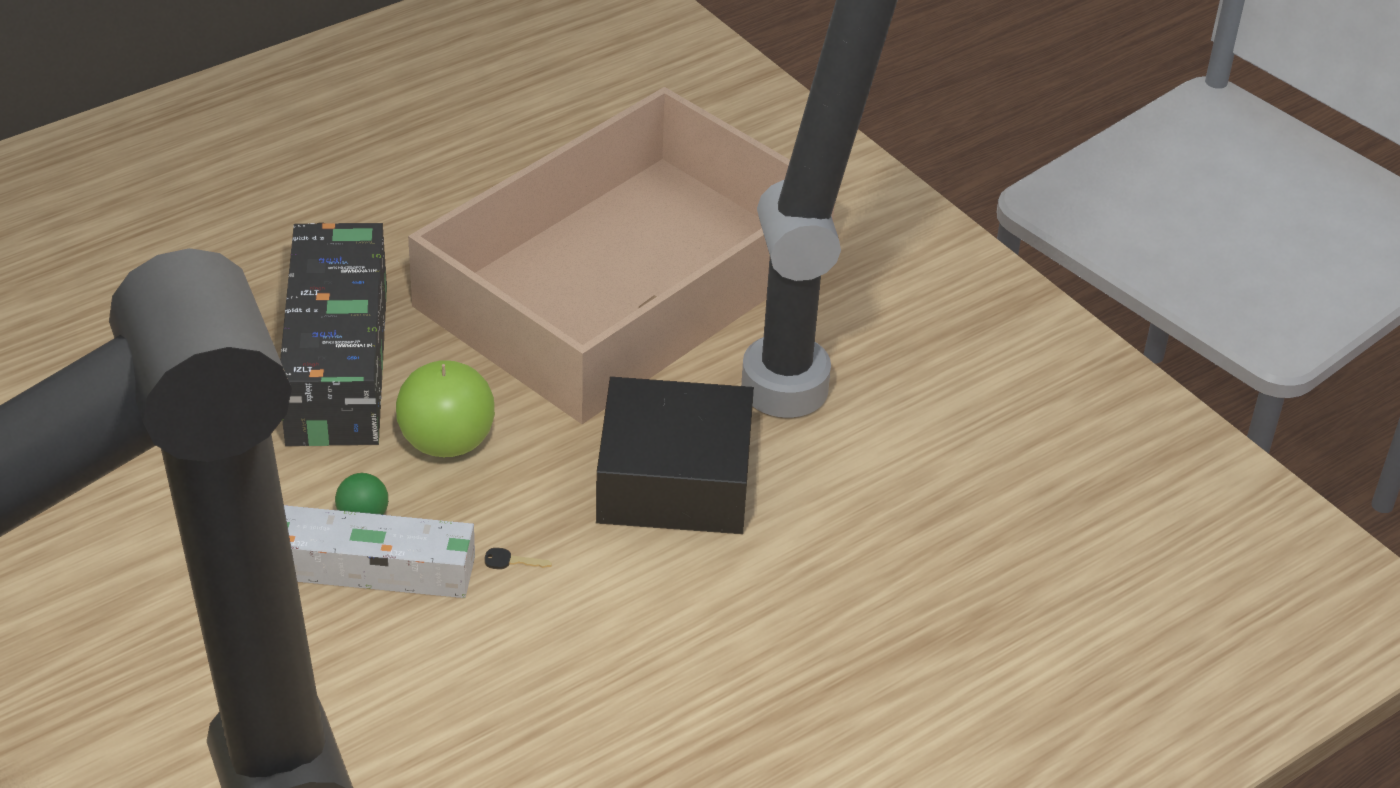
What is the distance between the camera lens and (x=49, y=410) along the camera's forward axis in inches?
45.00

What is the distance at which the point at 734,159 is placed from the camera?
202.4 cm

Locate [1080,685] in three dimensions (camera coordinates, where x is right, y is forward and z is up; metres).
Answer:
(0.271, 1.664, -0.208)

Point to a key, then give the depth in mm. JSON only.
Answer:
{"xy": [506, 559], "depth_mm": 1728}

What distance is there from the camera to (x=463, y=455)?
181.1 centimetres

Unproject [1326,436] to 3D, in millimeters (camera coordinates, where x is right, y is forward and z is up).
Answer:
(838, 3120, -57)

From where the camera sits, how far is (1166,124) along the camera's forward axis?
9.329ft

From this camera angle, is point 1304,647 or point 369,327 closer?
point 1304,647

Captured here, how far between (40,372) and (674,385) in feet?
1.676

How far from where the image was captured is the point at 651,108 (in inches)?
80.46

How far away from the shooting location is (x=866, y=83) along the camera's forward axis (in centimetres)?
166.3

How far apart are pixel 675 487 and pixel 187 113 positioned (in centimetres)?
67.9

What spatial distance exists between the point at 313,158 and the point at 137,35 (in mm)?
200

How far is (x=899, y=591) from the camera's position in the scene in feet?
5.656

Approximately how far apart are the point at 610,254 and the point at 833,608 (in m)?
0.433

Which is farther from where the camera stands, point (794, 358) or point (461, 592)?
point (794, 358)

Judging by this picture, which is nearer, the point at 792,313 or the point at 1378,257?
the point at 792,313

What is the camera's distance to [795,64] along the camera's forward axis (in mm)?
3710
